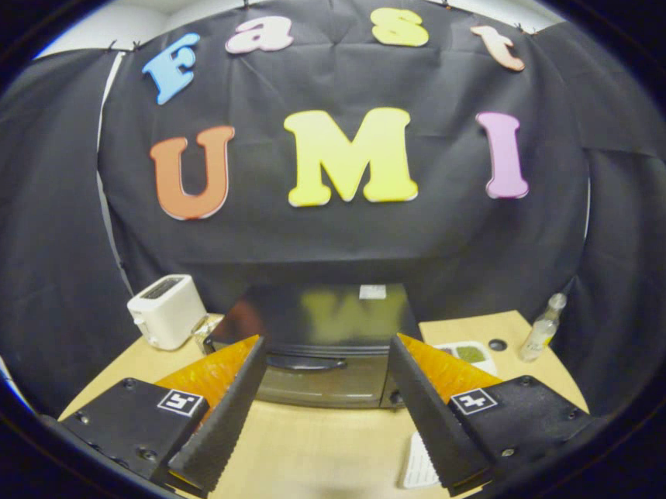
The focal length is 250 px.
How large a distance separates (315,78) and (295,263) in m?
0.618

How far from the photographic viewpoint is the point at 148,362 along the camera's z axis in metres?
0.445

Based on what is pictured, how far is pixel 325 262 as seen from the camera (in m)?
0.686

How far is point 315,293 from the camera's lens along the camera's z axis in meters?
0.485

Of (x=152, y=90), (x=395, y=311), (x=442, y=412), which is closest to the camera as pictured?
(x=442, y=412)

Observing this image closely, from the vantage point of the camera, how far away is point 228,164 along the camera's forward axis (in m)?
0.629

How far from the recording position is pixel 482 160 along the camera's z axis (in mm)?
561

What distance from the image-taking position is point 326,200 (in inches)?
25.72

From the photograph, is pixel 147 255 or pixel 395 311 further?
pixel 147 255

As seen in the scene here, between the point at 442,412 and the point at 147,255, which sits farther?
the point at 147,255

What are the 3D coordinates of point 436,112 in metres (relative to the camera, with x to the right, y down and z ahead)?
(0.293, -0.435, 0.550)

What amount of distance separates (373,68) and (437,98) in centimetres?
20.9

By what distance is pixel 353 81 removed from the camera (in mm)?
540

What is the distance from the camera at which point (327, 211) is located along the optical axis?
660 mm

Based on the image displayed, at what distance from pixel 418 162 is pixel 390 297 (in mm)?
419

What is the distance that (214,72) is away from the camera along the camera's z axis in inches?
20.50

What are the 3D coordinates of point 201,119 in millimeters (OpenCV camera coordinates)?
(-399, -453, 582)

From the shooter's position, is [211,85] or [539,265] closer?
[211,85]

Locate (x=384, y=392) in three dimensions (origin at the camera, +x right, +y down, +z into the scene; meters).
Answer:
(0.082, 0.256, 0.322)

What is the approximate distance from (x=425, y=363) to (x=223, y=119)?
30.94 inches

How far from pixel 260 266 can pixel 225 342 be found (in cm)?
39.6

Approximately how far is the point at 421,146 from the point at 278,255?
52.6 centimetres

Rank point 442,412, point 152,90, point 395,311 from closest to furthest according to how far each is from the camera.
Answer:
point 442,412
point 395,311
point 152,90
